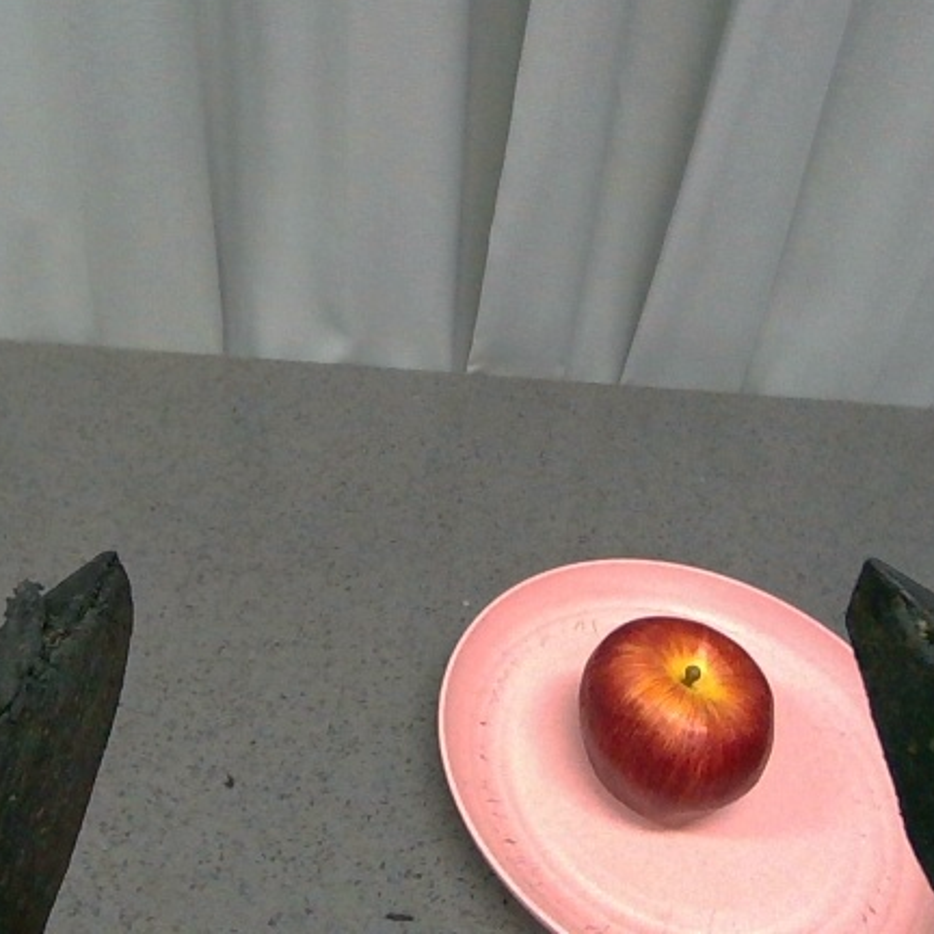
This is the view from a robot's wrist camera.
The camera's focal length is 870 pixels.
1. what in-plane offset gets the end effector aligned with the apple at [675, 701] in the wrist cam view
Options: 0.101 metres left / 0.204 metres up | 0.101 metres right / 0.204 metres down | 0.101 metres right / 0.204 metres up | 0.101 metres left / 0.204 metres down
0.101 metres right / 0.204 metres down
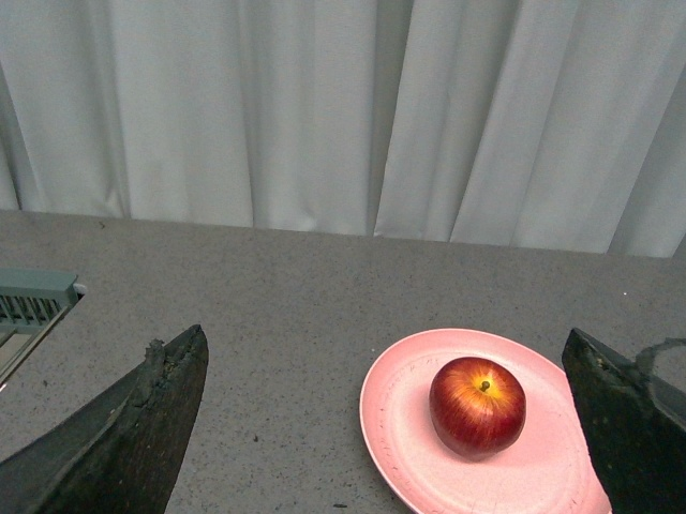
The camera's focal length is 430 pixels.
2. what in-plane offset gets the end effector aligned with the apple at [477, 398] in the wrist cam view
Options: 0.101 metres right / 0.204 metres down | 0.101 metres left / 0.204 metres down | 0.101 metres left / 0.204 metres up | 0.101 metres right / 0.204 metres up
0.101 metres right / 0.204 metres down
